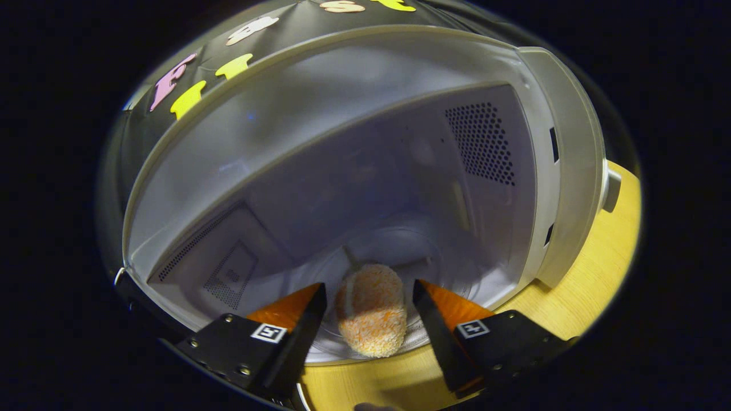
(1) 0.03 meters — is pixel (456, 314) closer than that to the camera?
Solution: no
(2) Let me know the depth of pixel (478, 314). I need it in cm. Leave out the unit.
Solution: 7.4
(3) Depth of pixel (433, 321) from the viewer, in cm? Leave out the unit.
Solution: 8.7
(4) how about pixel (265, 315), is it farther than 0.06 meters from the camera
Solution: yes
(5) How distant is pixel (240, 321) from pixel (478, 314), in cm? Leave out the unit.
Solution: 12.9
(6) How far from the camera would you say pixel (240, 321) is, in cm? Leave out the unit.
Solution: 5.9
